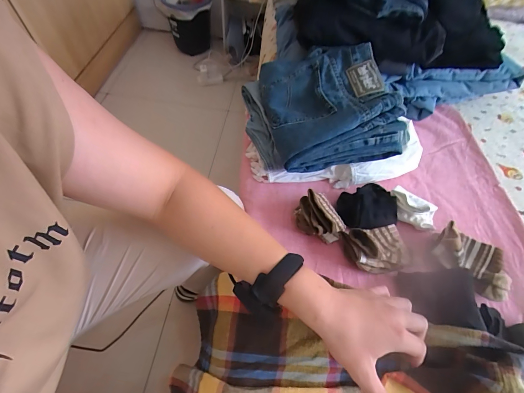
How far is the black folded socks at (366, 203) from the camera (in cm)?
53.2
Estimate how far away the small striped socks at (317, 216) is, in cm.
49.5
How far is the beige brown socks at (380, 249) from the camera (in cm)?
48.1
